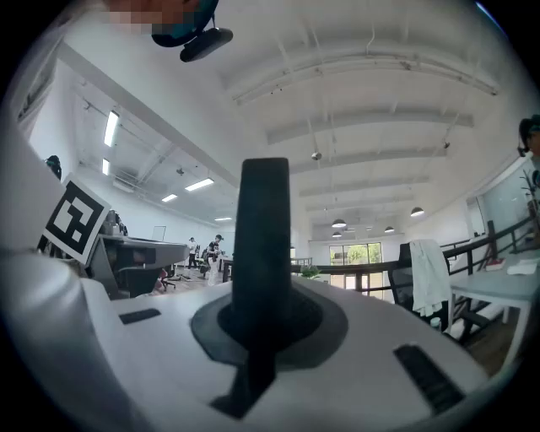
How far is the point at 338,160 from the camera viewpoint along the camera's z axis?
324.1cm

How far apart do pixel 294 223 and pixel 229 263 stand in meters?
3.546

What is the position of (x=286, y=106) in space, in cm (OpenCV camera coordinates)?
(27.3, -196.1, 196.5)

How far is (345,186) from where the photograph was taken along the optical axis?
14.309ft

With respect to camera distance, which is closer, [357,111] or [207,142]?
[207,142]

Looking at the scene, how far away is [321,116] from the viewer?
2072mm

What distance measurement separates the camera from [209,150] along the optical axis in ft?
4.434

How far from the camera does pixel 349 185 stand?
430.1cm

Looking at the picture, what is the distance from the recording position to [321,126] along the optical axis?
2.206 meters

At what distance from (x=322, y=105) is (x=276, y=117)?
926 mm

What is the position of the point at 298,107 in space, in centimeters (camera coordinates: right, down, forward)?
(49.4, -195.0, 195.8)

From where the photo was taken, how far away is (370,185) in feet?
12.845

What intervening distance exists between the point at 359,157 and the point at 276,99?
268.8 cm

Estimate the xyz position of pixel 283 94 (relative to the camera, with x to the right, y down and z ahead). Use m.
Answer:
(0.210, -2.037, 1.725)

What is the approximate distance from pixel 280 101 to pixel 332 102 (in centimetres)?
93.8

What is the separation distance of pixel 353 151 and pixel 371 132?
73.2 centimetres

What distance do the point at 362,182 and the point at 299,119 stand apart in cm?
344.1

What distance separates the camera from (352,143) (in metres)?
2.617

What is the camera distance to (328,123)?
213.9cm
